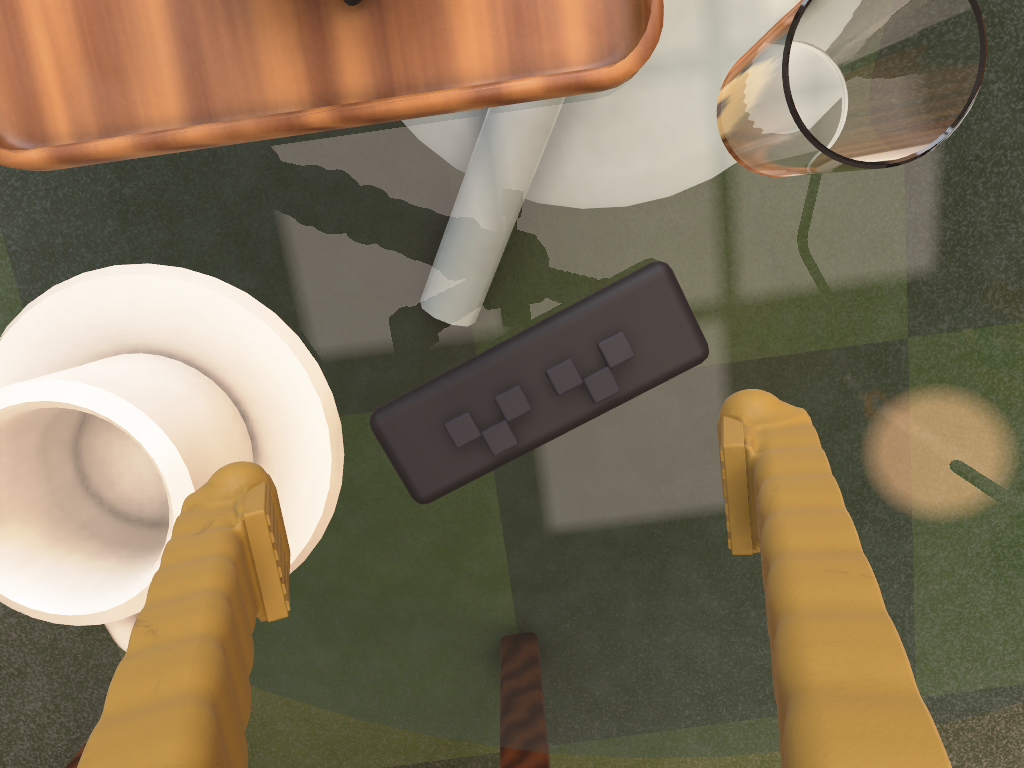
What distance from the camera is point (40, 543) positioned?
335mm

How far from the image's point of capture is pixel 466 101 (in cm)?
33.3

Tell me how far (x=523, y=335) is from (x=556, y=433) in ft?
0.18

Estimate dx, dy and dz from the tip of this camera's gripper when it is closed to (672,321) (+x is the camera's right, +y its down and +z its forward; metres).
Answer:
(0.086, -0.065, 0.130)

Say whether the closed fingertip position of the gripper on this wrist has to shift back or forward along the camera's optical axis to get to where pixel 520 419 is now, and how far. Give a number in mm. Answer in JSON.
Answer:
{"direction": "forward", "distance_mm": 140}

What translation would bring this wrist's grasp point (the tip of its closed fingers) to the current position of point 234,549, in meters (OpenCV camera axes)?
(-0.067, 0.009, -0.053)

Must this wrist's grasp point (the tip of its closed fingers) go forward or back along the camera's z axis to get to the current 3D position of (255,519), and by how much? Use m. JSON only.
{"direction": "back", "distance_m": 0.042}

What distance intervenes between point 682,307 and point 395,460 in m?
0.17

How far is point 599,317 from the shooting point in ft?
1.18

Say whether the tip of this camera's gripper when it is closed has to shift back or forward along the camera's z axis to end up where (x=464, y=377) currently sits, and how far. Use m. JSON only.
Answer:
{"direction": "forward", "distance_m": 0.135}

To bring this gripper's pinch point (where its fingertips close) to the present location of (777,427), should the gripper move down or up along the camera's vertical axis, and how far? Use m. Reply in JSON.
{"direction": "up", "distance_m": 0.020}

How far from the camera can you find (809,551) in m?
0.13

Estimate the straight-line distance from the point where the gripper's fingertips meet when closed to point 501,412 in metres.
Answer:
0.14

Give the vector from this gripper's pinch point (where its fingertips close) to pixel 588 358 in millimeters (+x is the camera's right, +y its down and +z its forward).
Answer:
(43, -46, 134)

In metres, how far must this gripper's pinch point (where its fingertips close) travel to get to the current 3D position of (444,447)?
0.15

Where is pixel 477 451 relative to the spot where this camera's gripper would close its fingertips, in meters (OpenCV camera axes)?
(-0.015, 0.003, 0.143)

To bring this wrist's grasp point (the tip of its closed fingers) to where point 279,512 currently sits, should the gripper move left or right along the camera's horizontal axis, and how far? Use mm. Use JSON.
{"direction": "left", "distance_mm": 70}

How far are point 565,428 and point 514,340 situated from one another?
0.05 m

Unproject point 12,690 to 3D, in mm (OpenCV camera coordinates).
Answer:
(-667, 409, 940)

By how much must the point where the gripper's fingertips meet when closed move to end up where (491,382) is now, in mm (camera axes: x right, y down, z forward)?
(-7, -33, 135)
